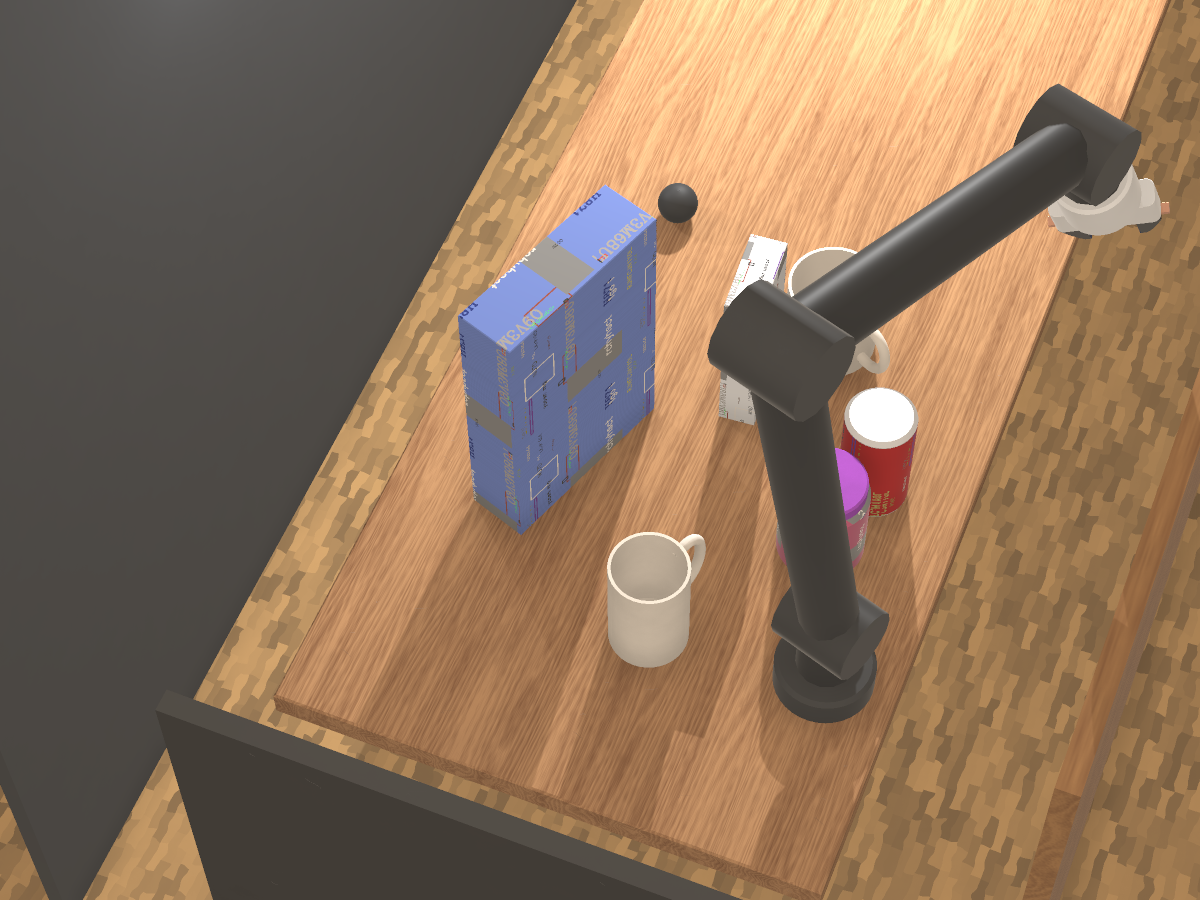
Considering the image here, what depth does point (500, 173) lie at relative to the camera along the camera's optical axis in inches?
146.65

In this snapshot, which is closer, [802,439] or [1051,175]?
[802,439]

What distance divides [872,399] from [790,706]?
0.936 feet

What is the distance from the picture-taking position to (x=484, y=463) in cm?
246.3

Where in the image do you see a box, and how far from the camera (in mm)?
(560, 358), 2360 mm

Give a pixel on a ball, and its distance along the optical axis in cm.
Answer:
(677, 203), 268.4 cm

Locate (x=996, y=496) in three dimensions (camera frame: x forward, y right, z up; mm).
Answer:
(3428, 498, -58)

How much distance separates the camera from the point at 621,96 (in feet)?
9.211

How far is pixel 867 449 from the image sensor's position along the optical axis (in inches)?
95.64

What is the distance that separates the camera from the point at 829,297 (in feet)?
6.189

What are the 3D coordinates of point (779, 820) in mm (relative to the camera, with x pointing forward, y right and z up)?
(2352, 155, -319)

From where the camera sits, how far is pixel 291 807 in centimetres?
223.0

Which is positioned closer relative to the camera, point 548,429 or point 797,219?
point 548,429

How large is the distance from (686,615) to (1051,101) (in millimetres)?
564

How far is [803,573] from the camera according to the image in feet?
7.144

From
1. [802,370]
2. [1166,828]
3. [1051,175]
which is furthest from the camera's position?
[1166,828]

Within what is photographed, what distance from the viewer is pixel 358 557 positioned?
2.503 m

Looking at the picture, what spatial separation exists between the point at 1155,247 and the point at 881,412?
1.323 meters

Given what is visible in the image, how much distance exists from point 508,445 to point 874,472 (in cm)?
33.3
